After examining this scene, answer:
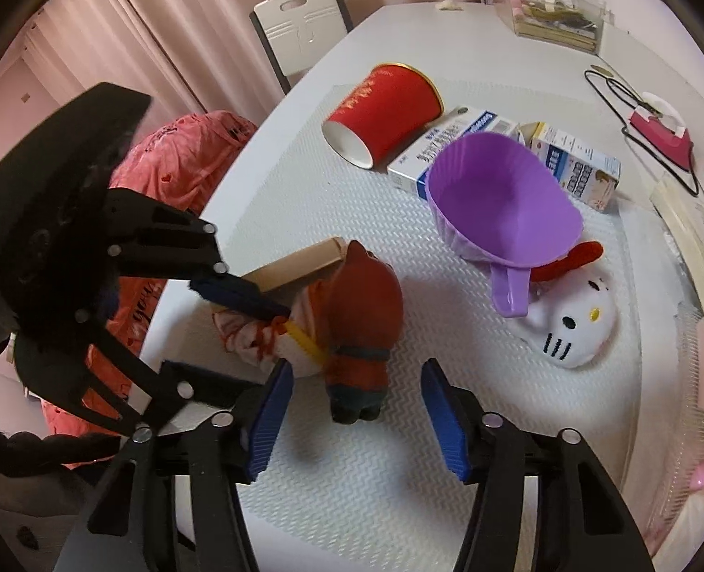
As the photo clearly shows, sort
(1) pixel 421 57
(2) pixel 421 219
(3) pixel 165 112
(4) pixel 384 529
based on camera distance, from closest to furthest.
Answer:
(4) pixel 384 529 → (2) pixel 421 219 → (1) pixel 421 57 → (3) pixel 165 112

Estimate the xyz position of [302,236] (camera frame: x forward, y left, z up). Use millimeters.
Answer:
(203, 36, 36)

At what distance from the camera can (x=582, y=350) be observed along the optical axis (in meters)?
0.10

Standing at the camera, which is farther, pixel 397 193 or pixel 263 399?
pixel 397 193

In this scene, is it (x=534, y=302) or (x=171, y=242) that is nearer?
(x=534, y=302)

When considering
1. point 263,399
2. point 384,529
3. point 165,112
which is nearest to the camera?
point 263,399

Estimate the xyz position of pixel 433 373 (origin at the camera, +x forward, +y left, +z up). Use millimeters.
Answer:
(101, -31, -33)

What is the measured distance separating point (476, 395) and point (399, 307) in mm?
61

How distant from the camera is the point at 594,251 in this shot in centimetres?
10.4

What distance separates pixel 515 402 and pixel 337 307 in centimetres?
10.1

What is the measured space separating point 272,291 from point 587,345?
0.17 m

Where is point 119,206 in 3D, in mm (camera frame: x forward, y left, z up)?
(111, 125, 44)

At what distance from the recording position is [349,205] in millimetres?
204

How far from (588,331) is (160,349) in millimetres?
298

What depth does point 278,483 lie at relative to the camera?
0.433 ft

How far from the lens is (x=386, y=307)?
0.13 metres

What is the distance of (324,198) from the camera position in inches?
8.44

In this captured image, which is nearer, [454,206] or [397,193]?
[454,206]

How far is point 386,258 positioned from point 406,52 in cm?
39.2

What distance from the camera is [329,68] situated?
363mm

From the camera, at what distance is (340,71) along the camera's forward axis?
34.4 cm

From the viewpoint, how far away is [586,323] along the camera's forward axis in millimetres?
98

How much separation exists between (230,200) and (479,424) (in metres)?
0.28
